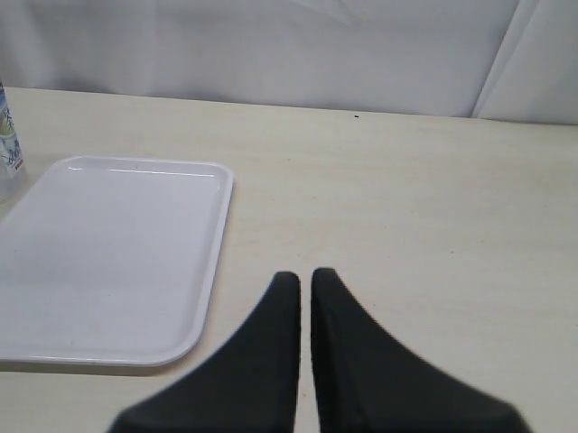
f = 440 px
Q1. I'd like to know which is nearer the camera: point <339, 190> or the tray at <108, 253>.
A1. The tray at <108, 253>

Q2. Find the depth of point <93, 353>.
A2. Around 313 mm

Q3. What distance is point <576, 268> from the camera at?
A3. Around 412 mm

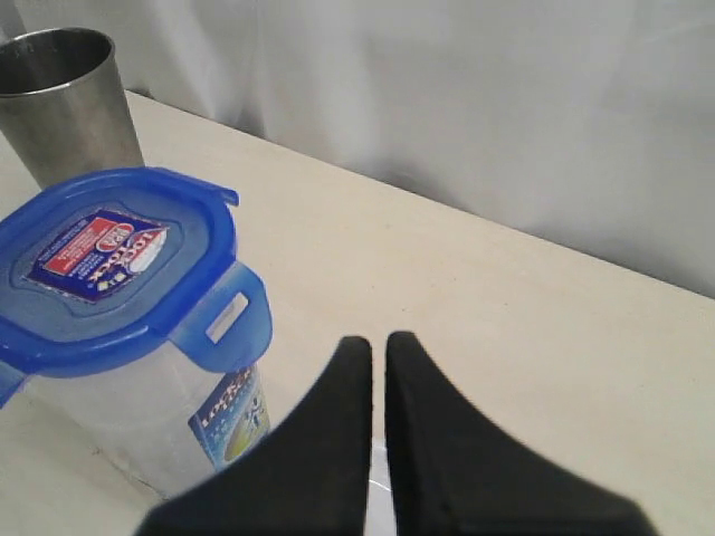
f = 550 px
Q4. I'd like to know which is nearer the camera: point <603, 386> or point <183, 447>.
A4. Point <183, 447>

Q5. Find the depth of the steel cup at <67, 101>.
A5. Around 346 mm

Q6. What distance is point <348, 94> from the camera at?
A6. Around 474 mm

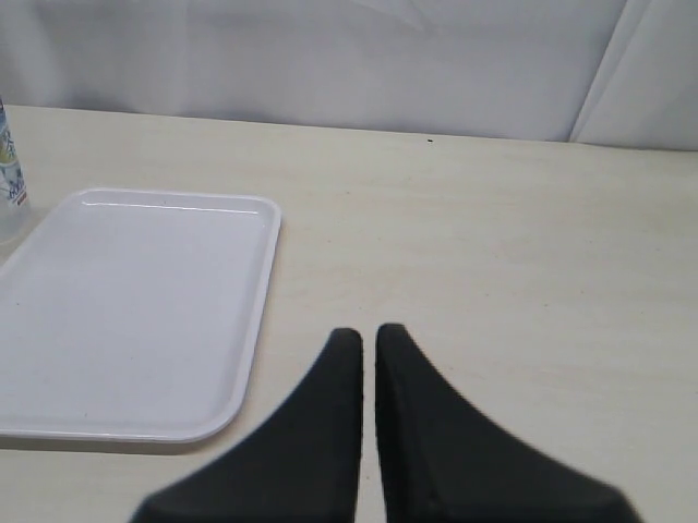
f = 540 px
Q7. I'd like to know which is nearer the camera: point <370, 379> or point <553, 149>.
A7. Point <370, 379>

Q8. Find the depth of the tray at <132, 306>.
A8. Around 397 mm

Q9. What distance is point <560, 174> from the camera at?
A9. Around 609 mm

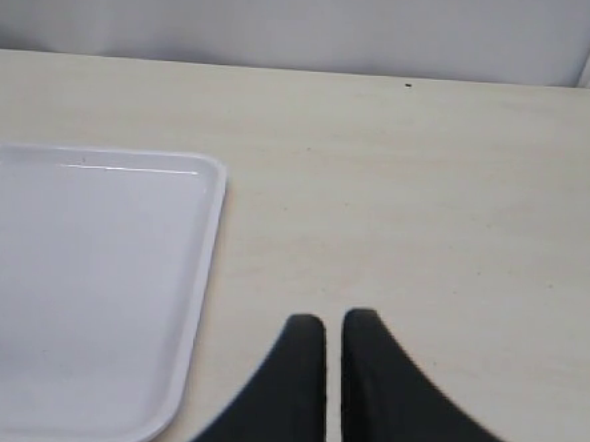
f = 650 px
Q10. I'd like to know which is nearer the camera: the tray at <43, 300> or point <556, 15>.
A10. The tray at <43, 300>

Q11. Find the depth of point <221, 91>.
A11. Around 641 mm

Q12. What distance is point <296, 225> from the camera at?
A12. Around 464 mm

